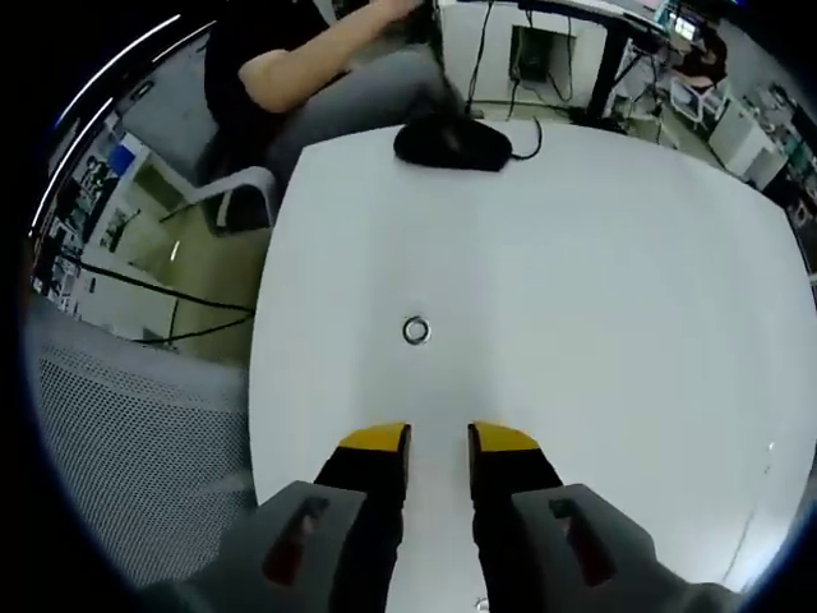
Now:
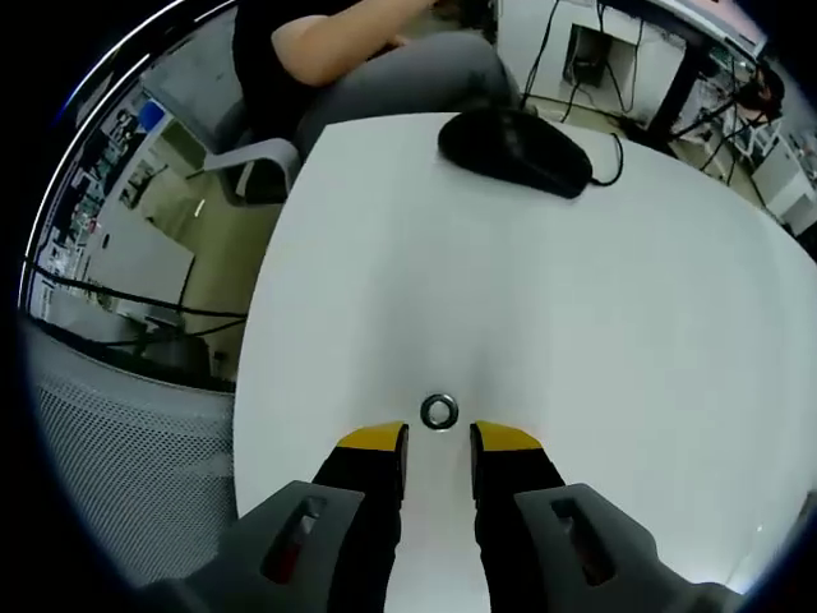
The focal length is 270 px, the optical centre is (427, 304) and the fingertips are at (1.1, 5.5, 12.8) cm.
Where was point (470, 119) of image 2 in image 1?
[417, 127]
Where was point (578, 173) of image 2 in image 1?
[500, 151]
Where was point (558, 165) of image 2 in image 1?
[483, 149]
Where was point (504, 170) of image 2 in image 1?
[448, 160]
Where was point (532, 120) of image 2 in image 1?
[464, 120]
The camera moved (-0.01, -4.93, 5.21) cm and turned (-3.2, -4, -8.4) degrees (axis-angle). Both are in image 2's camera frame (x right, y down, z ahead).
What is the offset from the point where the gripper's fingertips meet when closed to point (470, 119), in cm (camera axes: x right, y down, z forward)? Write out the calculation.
In image 1: (417, 127)
Lens distortion: too large to triangulate
Depth ≈ 15.4 cm
Right of the camera ≈ 2.9 cm
Down from the camera ≈ -12.9 cm
Offset = (right, down, depth) − fingertips = (2.9, -12.9, 15.4) − (1.1, 5.5, 12.8) = (1.8, -18.4, 2.6) cm
If I closed now, would that point be between the fingertips? no
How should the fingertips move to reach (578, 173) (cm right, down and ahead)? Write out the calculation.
In image 1: (500, 151)
Lens distortion: large, but it has little effect on this depth
Without the rotation = (500, 151) rotated by (3.2, 4, 8.4) degrees = (548, 141)
Parallax in y = 141 − 173 = -32 px
Pixels from centre = 141 − 304 = -163 px
Depth = (focal length × move down − pixels from centre × move ahead) ÷ parallax = (270 × (-4.93) − (-163) × 5.21) ÷ (-32) = (-1331.1 − (-849.23)) ÷ (-32) = -481.87 ÷ (-32) = 15.1 cm
Right of the camera ≈ 10.6 cm
Down from the camera ≈ -9.3 cm
Offset = (right, down, depth) − fingertips = (10.6, -9.3, 15.1) − (1.1, 5.5, 12.8) = (9.5, -14.8, 2.3) cm
If I closed now, would that point be between the fingertips? no
